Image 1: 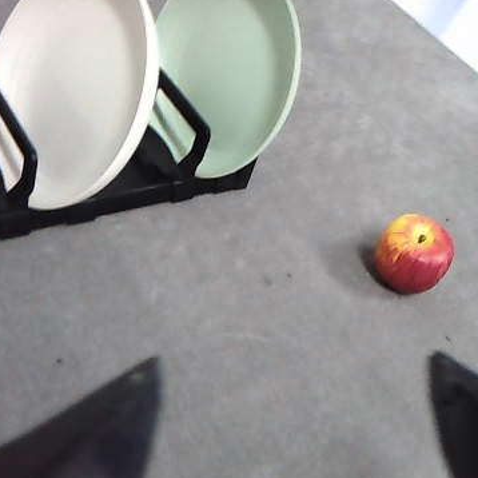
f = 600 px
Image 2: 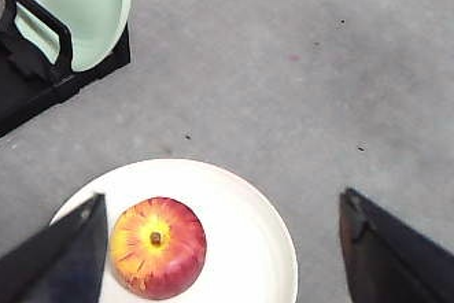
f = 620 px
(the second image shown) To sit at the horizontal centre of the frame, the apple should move right.
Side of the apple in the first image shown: right.
